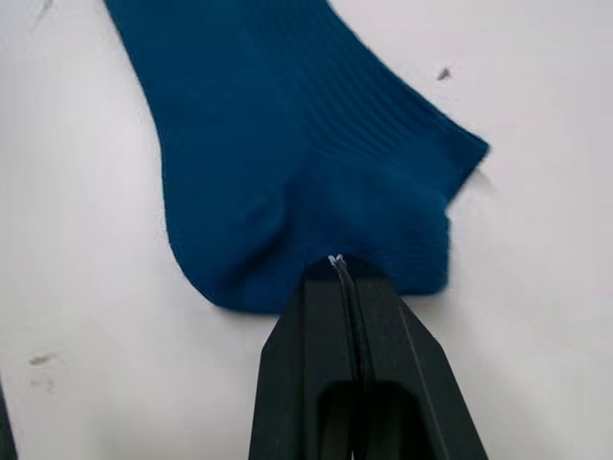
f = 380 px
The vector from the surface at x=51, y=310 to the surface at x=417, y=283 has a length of 3.9 inches.
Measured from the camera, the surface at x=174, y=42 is 5.2 inches away.
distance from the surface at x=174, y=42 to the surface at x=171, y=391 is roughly 4.5 inches
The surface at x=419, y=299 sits 3.9 inches from the camera.
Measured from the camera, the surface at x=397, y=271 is 3.9 inches away.
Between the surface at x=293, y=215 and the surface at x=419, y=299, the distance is 1.6 inches.
